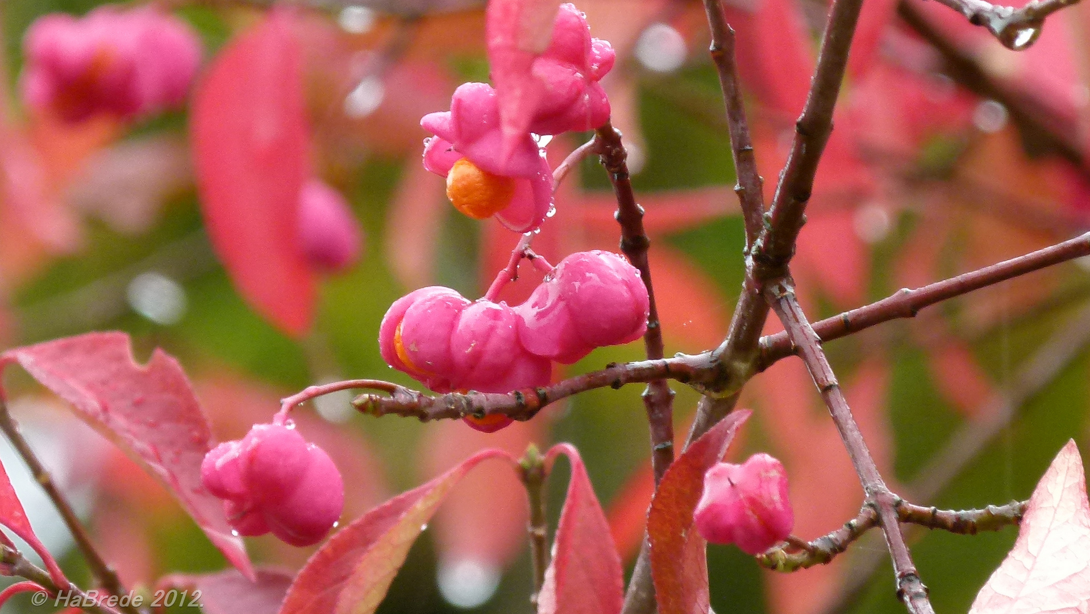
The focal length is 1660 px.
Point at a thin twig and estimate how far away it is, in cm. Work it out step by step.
Location: (637, 260)
Opposite edges: (608, 122), (661, 479)
Apparent span = sqrt((661 - 608)^2 + (479 - 122)^2) = 361 px
Physical span: about 3.2 cm
Distance = focal length * physical span / apparent span = 1660 * 3.2 / 361 = 14.7 cm
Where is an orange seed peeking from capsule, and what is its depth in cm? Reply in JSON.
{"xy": [478, 190], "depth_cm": 13.4}
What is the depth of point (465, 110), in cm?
13.2
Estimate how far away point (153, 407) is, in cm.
16.6
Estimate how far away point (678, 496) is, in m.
0.137
